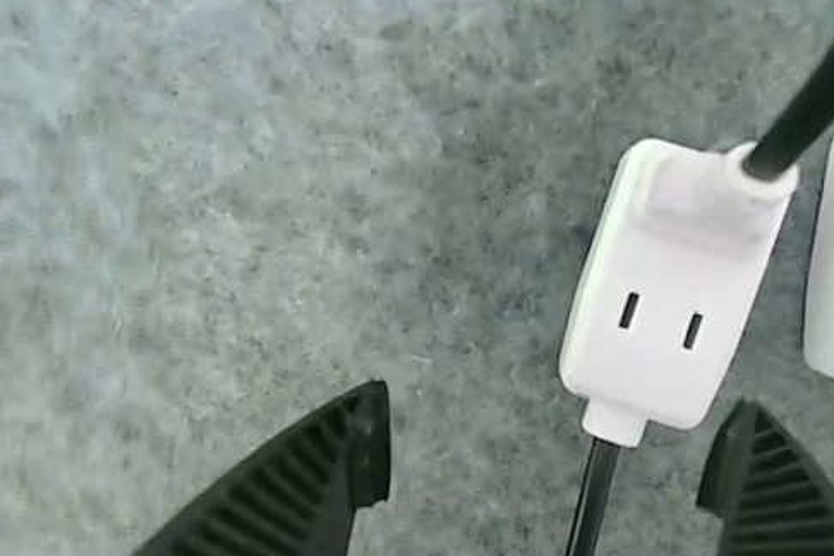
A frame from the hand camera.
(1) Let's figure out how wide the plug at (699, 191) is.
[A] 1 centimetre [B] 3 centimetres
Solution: B
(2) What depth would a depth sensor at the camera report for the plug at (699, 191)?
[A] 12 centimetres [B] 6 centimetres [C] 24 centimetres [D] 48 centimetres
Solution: A
